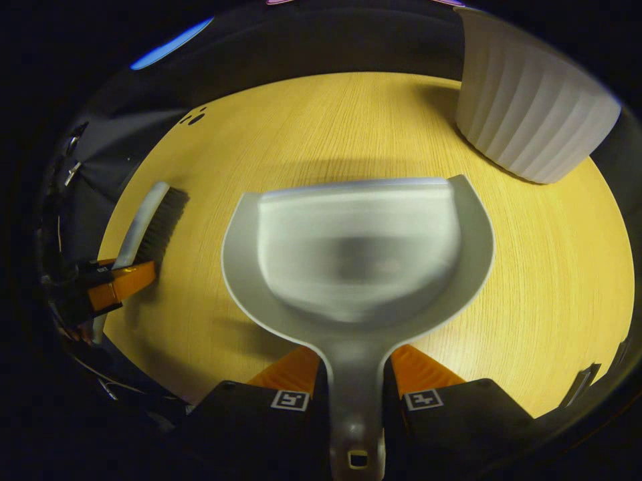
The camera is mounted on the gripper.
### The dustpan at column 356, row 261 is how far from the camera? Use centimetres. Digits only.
16

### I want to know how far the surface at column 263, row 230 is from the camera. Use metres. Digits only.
0.19

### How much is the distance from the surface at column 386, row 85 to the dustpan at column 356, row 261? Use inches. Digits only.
15

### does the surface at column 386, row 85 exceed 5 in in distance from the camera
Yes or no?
Yes.

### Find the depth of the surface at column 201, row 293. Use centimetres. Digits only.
20

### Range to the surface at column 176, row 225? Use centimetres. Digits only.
25

